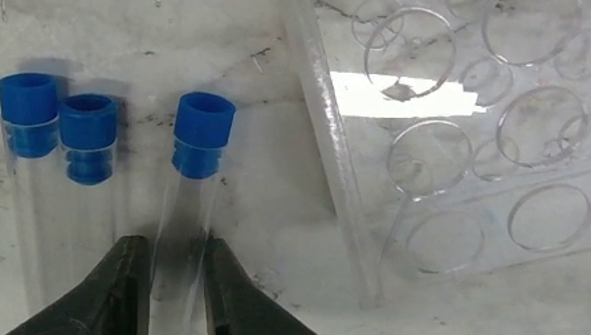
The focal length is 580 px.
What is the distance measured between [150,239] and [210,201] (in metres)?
0.019

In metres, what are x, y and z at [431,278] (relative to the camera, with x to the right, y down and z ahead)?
(0.035, 0.029, 0.159)

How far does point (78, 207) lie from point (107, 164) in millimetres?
19

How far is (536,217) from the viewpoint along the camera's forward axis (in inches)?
6.00

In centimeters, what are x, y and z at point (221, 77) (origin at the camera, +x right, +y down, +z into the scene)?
(-1.7, -2.0, 12.9)

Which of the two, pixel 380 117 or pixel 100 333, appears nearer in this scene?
pixel 100 333

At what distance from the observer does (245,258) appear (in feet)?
0.497

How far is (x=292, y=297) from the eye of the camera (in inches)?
6.23

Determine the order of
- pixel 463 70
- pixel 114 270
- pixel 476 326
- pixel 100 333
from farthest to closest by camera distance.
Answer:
pixel 476 326
pixel 463 70
pixel 114 270
pixel 100 333

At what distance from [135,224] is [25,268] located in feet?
0.117

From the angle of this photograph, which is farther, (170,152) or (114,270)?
(170,152)

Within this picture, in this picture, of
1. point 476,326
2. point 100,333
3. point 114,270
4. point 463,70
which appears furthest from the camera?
point 476,326

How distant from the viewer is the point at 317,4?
12.4cm

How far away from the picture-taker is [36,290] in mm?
151

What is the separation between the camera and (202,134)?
12.6cm

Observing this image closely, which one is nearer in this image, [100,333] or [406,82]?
[100,333]

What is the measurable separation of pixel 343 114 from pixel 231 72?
2.8 cm

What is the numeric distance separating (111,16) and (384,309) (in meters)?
0.104

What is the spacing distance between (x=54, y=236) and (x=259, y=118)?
6.3cm

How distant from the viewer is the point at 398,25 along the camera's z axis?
12.8cm

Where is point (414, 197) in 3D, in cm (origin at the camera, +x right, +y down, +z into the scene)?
(2.8, 0.8, 14.7)

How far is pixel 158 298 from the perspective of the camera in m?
0.154

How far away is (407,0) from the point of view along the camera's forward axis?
0.126m
